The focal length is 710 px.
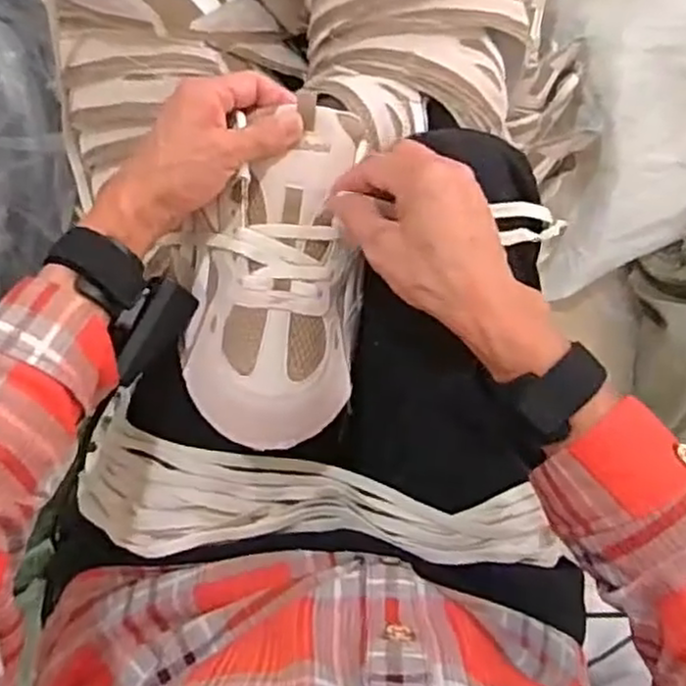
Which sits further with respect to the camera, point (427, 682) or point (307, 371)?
point (307, 371)

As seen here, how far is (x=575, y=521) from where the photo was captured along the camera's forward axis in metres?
0.352

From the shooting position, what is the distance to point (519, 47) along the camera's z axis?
54.5 centimetres

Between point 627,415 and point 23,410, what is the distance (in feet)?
0.943

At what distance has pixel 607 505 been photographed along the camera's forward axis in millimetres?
333

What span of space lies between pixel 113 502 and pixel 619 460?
0.998 feet

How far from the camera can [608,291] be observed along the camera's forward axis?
834mm

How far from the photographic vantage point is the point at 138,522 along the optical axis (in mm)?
435

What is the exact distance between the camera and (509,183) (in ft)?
1.435

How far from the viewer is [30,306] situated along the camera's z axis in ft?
1.158

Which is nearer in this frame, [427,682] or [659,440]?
[427,682]

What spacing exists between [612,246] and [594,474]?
509 mm

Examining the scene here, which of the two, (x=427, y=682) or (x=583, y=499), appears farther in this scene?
(x=583, y=499)

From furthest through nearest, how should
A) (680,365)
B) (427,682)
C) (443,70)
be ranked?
(680,365) → (443,70) → (427,682)

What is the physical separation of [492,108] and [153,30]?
0.796 feet

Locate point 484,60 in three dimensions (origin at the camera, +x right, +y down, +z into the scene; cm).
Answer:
(10.1, -20.3, 51.1)

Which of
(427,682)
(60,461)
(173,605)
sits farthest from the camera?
(173,605)

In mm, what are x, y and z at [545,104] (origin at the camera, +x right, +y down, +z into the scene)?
(206, -243, 725)

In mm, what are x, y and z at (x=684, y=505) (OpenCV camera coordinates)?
(154, 73, 322)

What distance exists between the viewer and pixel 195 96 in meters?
0.403

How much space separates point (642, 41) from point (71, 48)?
1.888ft

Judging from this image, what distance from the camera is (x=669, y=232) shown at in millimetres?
782

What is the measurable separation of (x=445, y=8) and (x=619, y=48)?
36.9cm
